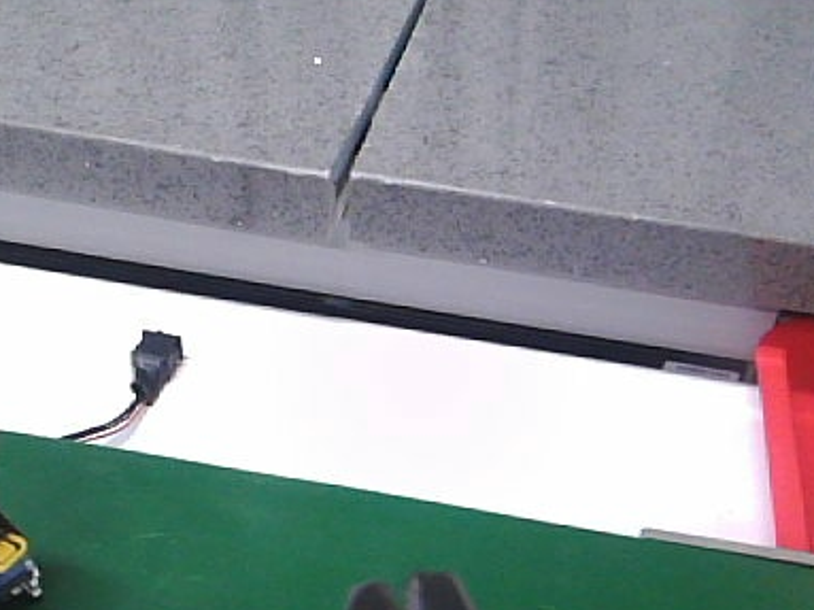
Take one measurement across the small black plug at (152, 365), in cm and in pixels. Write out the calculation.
Physical size ≈ 3.5 cm
Edge pixels: (136, 395), (169, 335)
Size in the image = sqrt((169 - 136)^2 + (395 - 335)^2) = 68 px
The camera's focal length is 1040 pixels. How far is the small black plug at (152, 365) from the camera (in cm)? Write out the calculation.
Distance = focal length * physical size / size in the image = 1040 * 3.5 / 68 = 53.5 cm
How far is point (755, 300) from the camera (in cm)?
49.4
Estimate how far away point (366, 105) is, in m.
0.538
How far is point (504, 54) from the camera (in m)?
0.590
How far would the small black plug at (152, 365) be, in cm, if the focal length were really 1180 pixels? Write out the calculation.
Distance = focal length * physical size / size in the image = 1180 * 3.5 / 68 = 60.7 cm
